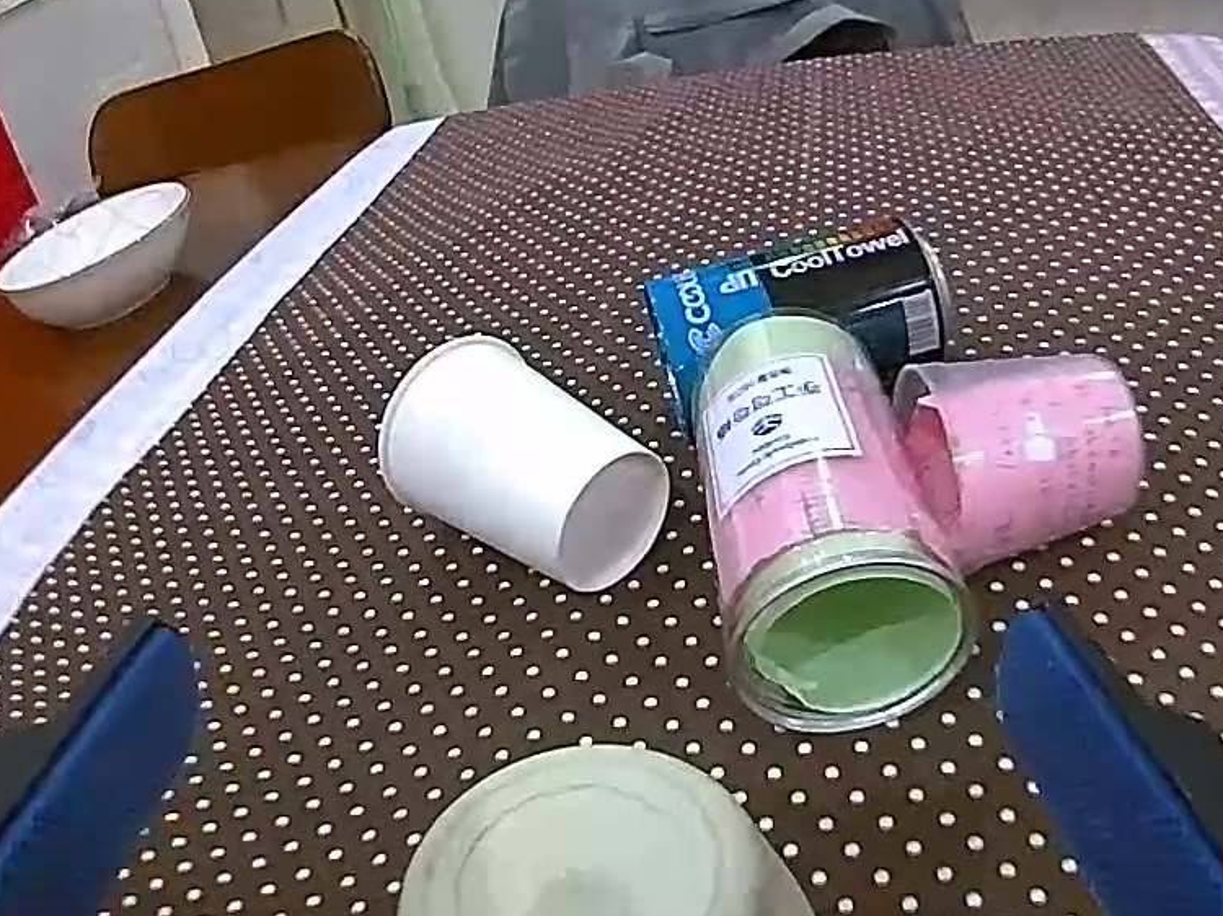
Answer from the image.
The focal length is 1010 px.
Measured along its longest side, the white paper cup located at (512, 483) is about 10.5 cm.
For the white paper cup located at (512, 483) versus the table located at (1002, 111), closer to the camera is the white paper cup.
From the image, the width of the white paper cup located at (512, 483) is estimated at 5.9 cm.
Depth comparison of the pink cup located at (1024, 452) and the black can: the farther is the black can.
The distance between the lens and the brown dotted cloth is 31.7 cm.
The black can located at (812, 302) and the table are 34.8 cm apart.
